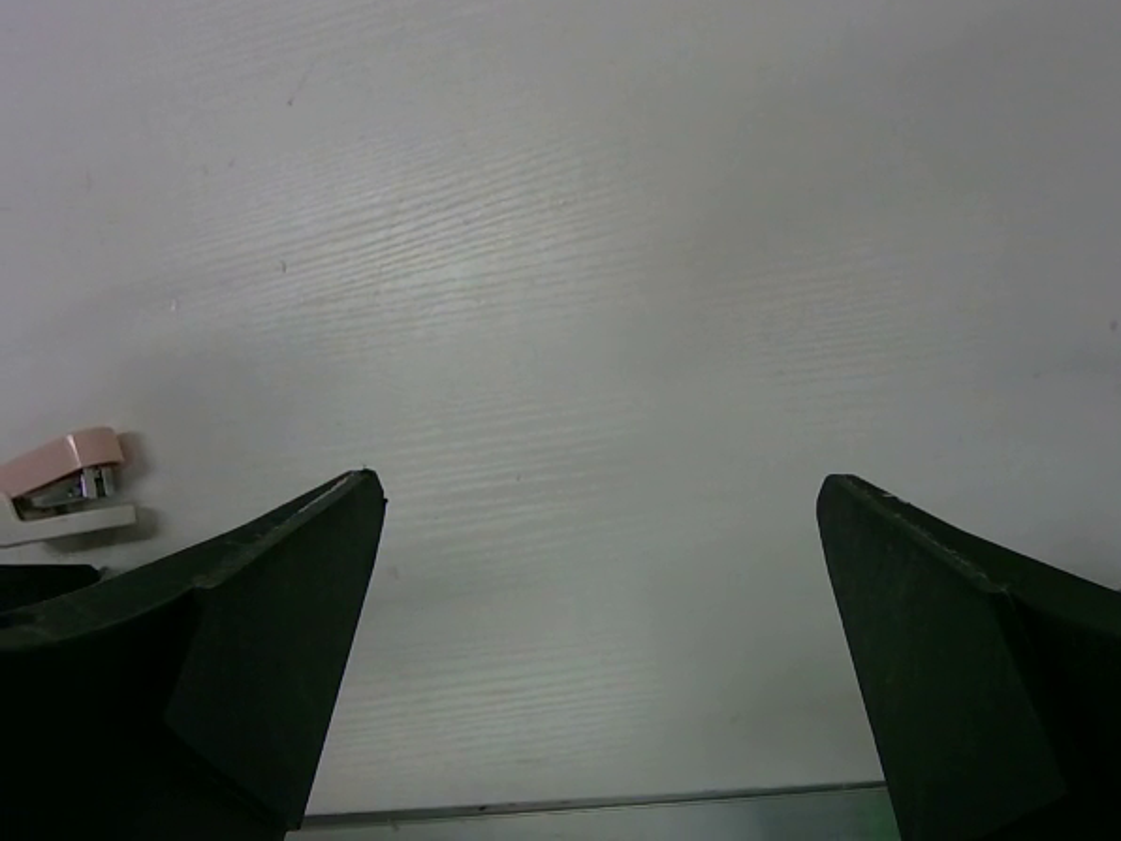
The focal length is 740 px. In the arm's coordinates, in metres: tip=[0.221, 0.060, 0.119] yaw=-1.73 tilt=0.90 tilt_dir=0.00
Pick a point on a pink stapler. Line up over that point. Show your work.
Pink stapler: at (51, 488)
Going straight down, the gripper lands at: (665, 452)
Gap right in the picture ≈ -0.246 m
Gap up in the picture ≈ -0.015 m
Picture right, in the arm's axes = (cos(yaw), sin(yaw)) = (cos(-1.73), sin(-1.73)) = (-0.159, -0.987)
Picture up, in the arm's axes = (-sin(yaw), cos(yaw)) = (0.987, -0.159)
Move = gap right × picture right + gap up × picture up = -0.246 × (-0.159, -0.987) + (-0.015) × (0.987, -0.159) = (0.024, 0.245) m
Target = tip + move = (0.221, 0.060) + (0.024, 0.245) = (0.245, 0.305) m
Distance to move = √(0.024² + 0.245²) = 0.246 m
Lined up before the move (within 0.02 m)? 0.246 ≥ 0.02, so no
